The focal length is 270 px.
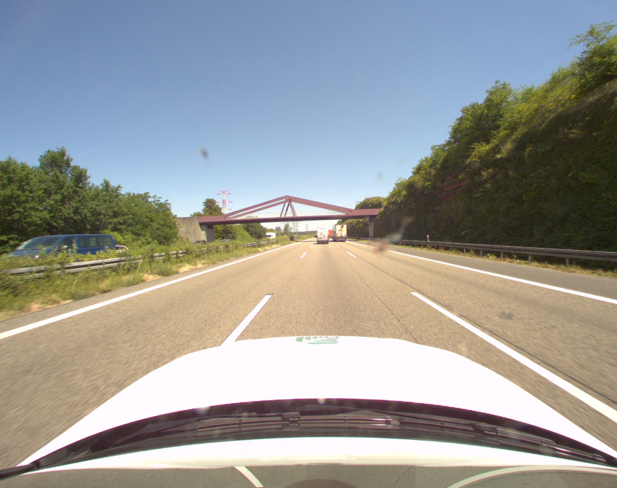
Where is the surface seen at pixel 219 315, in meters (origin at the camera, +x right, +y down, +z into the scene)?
(-1.74, 1.38, 5.44)

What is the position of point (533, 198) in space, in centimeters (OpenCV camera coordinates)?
(1372, -275, 1619)

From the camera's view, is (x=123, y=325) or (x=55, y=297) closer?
(x=123, y=325)

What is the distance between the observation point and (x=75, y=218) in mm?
33395

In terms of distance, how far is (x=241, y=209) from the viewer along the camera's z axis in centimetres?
6755

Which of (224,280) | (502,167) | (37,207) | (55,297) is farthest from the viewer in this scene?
(37,207)

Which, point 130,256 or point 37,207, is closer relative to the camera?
point 130,256

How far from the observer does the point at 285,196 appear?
67025mm

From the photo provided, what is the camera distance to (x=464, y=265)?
12.5 m

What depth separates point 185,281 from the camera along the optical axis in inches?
383

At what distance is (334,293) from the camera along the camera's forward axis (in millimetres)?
7152

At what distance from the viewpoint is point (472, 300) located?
6.10m

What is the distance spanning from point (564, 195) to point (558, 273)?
23.4 ft

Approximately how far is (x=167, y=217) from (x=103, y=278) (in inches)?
2078

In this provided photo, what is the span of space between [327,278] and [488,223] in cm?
1706

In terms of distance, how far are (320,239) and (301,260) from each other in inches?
1151

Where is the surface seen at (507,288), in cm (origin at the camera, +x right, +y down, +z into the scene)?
(529, 117, 716)

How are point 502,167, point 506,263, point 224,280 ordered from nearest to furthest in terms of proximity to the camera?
point 224,280 → point 506,263 → point 502,167

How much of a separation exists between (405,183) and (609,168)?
29060 mm

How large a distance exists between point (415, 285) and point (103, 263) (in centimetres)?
1058

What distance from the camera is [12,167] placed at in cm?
2820

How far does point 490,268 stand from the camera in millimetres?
11346

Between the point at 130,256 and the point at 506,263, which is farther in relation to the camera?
the point at 506,263
